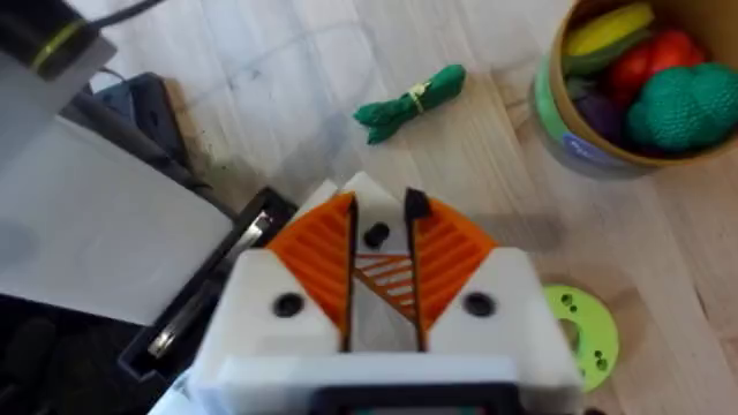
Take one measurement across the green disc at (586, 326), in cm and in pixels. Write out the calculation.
True size ≈ 7.8 cm
Opposite edges: (570, 286), (608, 378)
Size in the image = √((608 - 570)² + (378 - 286)²) = 100 px
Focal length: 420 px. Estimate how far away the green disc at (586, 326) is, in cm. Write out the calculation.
Distance = focal length · true size / size in the image = 420 · 7.8 / 100 = 32.8 cm
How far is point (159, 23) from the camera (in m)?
0.430
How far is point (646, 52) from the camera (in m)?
0.321
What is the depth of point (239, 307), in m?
0.137
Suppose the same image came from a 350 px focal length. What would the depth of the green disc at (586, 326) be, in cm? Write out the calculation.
Distance = focal length · true size / size in the image = 350 · 7.8 / 100 = 27.3 cm
